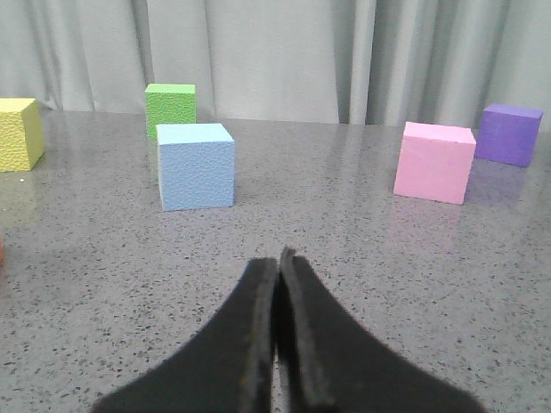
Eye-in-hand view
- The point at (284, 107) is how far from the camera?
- It's roughly 67.8 centimeters from the lens.
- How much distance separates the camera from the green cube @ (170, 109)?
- Roughly 54.1 centimeters from the viewpoint.
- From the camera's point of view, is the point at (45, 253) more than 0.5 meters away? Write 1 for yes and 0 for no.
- 0
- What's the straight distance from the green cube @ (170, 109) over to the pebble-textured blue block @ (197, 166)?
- ~21.4 centimeters
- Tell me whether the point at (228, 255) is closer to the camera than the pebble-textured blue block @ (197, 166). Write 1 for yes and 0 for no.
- 1
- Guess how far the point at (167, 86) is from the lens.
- That's 56.4 centimeters.
